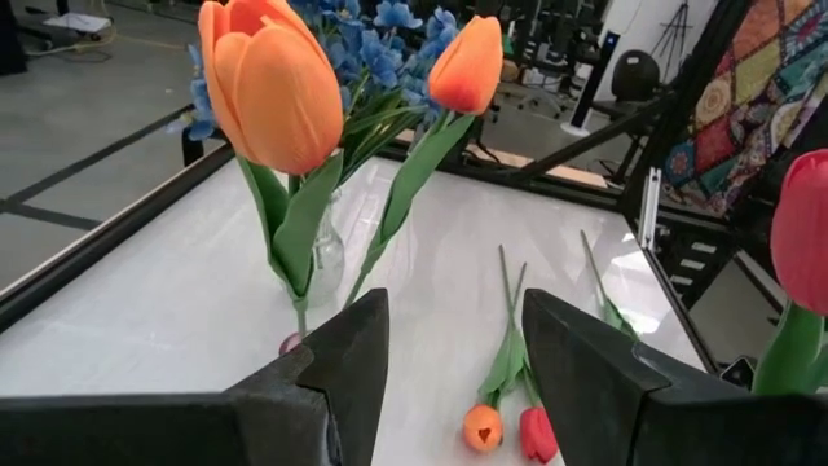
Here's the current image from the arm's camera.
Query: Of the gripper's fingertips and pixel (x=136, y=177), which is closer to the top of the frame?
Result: pixel (x=136, y=177)
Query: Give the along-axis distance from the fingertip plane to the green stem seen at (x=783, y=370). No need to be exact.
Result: 2 cm
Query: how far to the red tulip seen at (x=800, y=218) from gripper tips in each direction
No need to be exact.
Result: 9 cm to the right, then 2 cm up, then 1 cm forward
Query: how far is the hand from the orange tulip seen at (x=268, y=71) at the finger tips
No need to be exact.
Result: 7 cm
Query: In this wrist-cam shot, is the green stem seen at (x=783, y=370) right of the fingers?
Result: yes
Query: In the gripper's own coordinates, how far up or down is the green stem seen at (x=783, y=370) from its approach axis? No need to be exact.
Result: 4 cm down
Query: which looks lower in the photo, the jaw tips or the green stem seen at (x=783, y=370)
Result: the green stem seen at (x=783, y=370)
